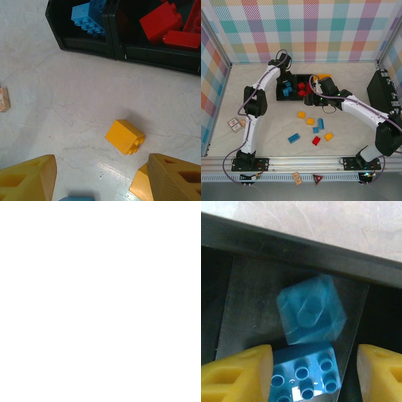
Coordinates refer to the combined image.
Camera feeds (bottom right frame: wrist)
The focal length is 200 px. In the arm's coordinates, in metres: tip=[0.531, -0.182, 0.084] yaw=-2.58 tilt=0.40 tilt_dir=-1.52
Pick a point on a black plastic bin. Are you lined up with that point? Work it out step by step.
Black plastic bin: pixel (306, 253)
Where the gripper would land: (301, 327)
Gap right in the picture: about -0.008 m, after correcting for the viewing angle (in raw pixels, the point is right of the landing spot)
Gap up in the picture: about 0.046 m
Picture right, in the arm's axes = (cos(yaw), sin(yaw)) = (cos(-2.58), sin(-2.58)) = (-0.846, -0.533)
Picture up, in the arm's axes = (-sin(yaw), cos(yaw)) = (0.533, -0.846)
Move = gap right * picture right + gap up * picture up = -0.008 * (-0.846, -0.533) + 0.046 * (0.533, -0.846) = (0.031, -0.035) m
Target = tip + move = (0.531, -0.182) + (0.031, -0.035) = (0.562, -0.217) m
Length of the move = sqrt(0.031^2 + (-0.035)^2) = 0.047 m
Lined up (within 0.02 m)? 0.047 >= 0.02, so no
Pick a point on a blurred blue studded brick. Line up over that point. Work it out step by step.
Blurred blue studded brick: pixel (312, 308)
Where the gripper would land: (301, 327)
Gap right in the picture: about 0.007 m
Gap up in the picture: about 0.012 m
Picture right, in the arm's axes = (cos(yaw), sin(yaw)) = (cos(-2.58), sin(-2.58)) = (-0.846, -0.533)
Picture up, in the arm's axes = (-sin(yaw), cos(yaw)) = (0.533, -0.846)
Move = gap right * picture right + gap up * picture up = 0.007 * (-0.846, -0.533) + 0.012 * (0.533, -0.846) = (0.000, -0.014) m
Target = tip + move = (0.531, -0.182) + (0.000, -0.014) = (0.531, -0.196) m
Length of the move = sqrt(0.000^2 + (-0.014)^2) = 0.014 m
Already lined up (within 0.02 m)? 0.014 < 0.02, so yes
